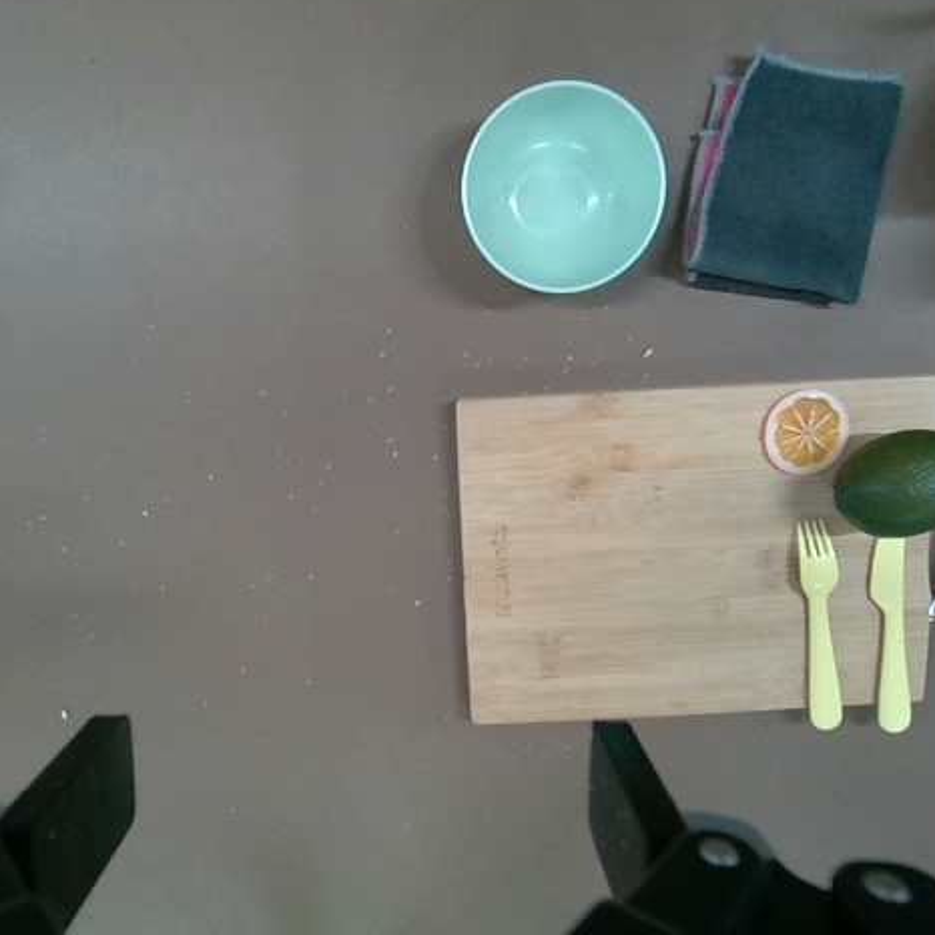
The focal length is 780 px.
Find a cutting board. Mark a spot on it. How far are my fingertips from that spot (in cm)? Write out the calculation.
Where the fingertips would meet: at (369, 739), depth ≈ 16.4 cm
Cutting board: at (627, 518), depth ≈ 53.2 cm
Ahead = object depth − fingertip depth = 53.2 − 16.4 = 36.8 cm
Right of the fingertips ≈ 15.2 cm
Down from the fingertips ≈ -1.7 cm
Total distance = √(ahead² + right² + down²) = √(36.8² + 15.2² + (-1.7)²) = 39.9 cm
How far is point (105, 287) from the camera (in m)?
0.524
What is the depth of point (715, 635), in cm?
54.8
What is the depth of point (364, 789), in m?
0.594
